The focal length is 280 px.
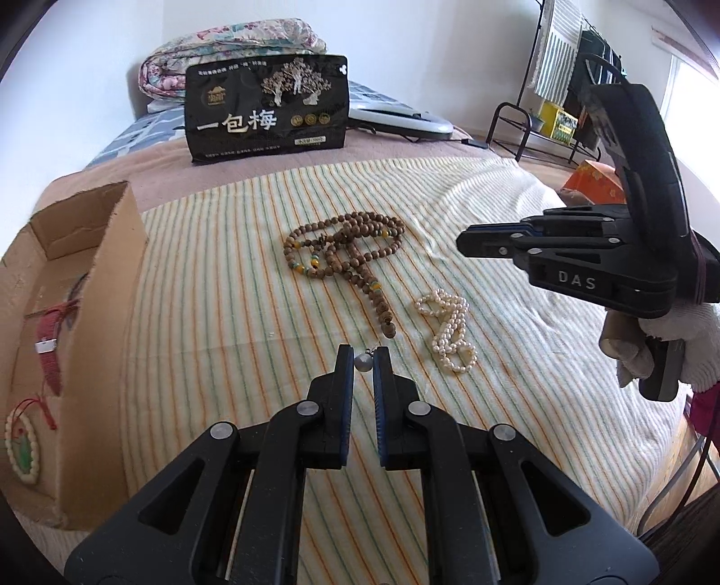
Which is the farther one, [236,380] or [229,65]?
[229,65]

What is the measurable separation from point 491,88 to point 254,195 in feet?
7.323

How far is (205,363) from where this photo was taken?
0.465ft

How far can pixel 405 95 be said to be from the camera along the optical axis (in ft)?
4.907

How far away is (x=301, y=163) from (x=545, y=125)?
2.183 metres

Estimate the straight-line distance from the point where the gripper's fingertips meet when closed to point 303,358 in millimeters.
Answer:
42

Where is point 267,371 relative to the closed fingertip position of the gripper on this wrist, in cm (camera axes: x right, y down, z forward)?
(-5.3, 1.5, 1.6)

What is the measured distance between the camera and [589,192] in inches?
45.22

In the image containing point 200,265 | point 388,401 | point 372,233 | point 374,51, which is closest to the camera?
point 388,401

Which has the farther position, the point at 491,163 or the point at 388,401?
the point at 491,163

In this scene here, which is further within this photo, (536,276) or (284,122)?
(284,122)

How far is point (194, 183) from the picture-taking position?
0.281 meters

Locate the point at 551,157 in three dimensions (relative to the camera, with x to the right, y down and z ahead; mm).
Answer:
(1820, -1209, 1993)

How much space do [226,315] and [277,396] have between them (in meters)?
0.066

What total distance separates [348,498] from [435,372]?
9.0 cm

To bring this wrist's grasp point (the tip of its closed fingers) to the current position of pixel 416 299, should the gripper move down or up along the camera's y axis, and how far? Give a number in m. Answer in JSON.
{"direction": "up", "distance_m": 0.023}

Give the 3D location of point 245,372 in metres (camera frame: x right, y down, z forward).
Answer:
(-0.066, 0.051, 0.144)

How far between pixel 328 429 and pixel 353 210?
225mm

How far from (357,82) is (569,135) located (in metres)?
1.778

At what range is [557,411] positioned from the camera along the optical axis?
5.60 inches

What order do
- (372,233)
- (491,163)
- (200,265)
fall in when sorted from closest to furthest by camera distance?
(200,265), (372,233), (491,163)

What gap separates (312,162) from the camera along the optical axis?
340 mm

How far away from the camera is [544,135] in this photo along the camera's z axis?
5.041ft

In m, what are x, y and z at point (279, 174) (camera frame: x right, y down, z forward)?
(-0.094, -0.126, 0.294)

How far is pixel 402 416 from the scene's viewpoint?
0.074m

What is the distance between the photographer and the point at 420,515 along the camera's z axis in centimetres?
10.1

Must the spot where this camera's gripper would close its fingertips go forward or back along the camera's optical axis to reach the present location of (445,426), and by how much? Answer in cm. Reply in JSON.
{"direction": "back", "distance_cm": 6.6}
